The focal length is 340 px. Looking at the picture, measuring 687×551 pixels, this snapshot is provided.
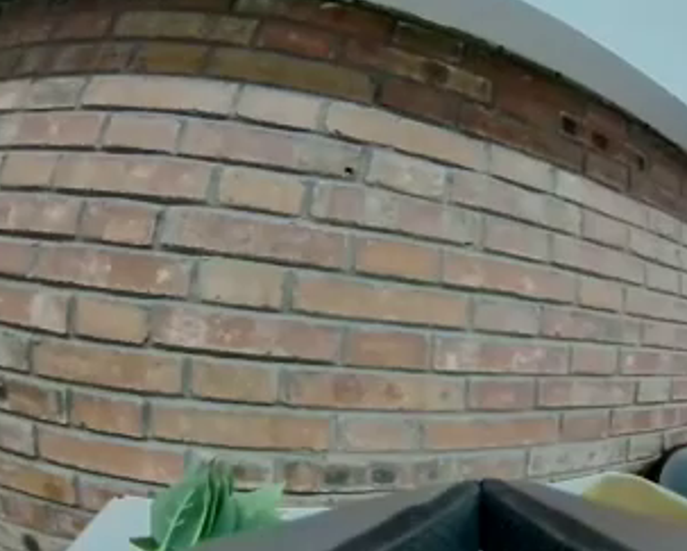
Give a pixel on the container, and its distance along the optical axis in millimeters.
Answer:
(669, 502), 120 millimeters

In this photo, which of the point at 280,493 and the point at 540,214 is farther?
the point at 540,214

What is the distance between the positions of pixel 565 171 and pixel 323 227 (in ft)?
1.290

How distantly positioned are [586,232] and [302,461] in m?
0.550

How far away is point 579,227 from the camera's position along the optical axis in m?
0.463

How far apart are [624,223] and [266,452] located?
67.7 centimetres

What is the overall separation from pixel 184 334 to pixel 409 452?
1.049ft

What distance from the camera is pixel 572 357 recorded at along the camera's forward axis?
0.442 metres

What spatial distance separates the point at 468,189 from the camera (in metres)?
0.458

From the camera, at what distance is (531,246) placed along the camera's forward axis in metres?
0.456

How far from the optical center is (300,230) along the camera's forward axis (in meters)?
0.441

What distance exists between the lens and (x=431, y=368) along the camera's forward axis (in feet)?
1.420

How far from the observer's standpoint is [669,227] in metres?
0.475

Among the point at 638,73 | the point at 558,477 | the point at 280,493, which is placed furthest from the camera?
the point at 558,477

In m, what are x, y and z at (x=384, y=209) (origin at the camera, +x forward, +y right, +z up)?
(0.450, 0.050, 0.086)

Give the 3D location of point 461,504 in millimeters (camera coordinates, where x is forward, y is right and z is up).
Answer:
(83, 30, -67)

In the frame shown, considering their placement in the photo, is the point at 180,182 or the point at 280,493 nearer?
the point at 280,493

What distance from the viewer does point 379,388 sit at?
42.8cm
